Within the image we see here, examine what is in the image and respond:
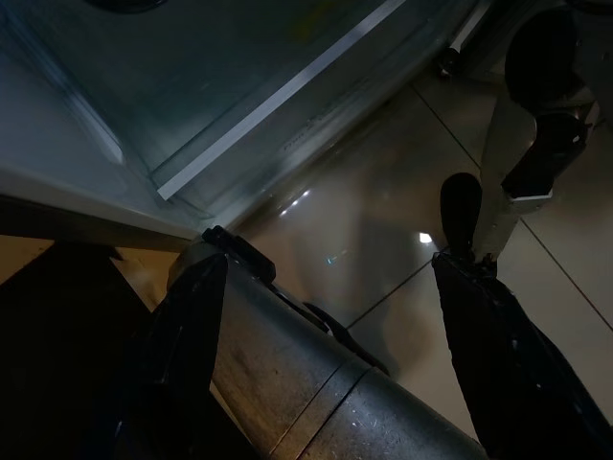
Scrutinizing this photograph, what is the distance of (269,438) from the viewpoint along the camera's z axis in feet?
0.566

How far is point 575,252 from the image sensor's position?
0.640m

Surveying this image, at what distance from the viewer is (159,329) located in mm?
74

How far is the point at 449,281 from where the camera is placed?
102mm

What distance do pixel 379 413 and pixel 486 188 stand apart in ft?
1.447

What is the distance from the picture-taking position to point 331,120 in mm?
535

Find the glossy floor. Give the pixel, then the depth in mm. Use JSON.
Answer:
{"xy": [383, 248], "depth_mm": 633}

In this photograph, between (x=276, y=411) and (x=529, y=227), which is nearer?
(x=276, y=411)

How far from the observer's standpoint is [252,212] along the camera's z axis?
0.607m

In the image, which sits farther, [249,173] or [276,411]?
[249,173]

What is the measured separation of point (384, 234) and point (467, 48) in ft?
0.978

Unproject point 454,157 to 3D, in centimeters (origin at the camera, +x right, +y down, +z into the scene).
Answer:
(23.9, -12.2, 64.5)

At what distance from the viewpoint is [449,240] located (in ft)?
2.040

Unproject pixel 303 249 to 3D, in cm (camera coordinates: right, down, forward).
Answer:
(-1.2, 2.9, 62.2)

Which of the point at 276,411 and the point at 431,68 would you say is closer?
the point at 276,411

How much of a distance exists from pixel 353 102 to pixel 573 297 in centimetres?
47.7

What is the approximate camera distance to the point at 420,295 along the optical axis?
2.065ft

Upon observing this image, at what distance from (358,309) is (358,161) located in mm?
239
